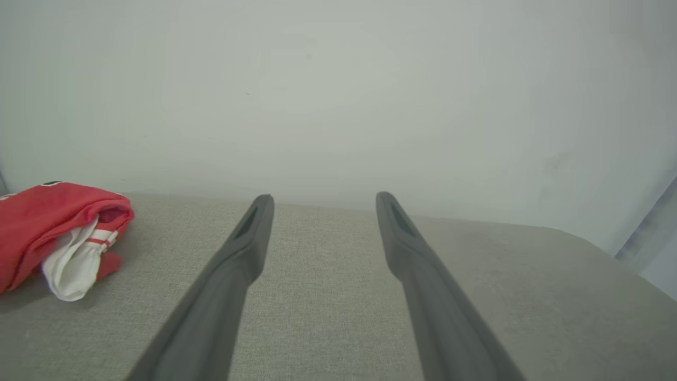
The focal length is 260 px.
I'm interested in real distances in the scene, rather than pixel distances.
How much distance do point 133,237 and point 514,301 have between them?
1.620 feet

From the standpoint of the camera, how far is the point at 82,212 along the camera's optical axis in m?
0.235

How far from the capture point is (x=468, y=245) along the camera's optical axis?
43.2cm

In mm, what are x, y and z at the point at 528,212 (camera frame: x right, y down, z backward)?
(579, 90, -769)

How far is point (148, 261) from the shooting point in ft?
0.949

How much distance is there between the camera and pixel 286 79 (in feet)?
1.721

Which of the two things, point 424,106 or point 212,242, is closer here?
point 212,242

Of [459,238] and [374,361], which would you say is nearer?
[374,361]

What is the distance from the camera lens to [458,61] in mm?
557

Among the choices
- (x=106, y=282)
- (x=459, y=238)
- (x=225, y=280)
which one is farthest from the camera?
(x=459, y=238)

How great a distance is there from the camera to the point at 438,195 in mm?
695

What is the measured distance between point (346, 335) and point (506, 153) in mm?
649

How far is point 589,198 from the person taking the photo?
2.579 feet

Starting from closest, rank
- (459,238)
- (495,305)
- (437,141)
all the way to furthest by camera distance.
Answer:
(495,305), (459,238), (437,141)

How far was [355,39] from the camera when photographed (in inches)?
20.12

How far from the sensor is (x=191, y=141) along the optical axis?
552mm

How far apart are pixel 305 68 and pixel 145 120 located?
347 millimetres

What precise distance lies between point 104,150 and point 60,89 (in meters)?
0.136

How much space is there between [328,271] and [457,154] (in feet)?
1.616

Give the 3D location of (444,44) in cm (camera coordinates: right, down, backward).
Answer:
(22.4, -29.2, -53.8)

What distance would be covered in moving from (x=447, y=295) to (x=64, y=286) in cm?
31.2

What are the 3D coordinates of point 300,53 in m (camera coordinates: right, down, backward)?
(-0.074, -0.256, -0.508)

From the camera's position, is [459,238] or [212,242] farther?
[459,238]
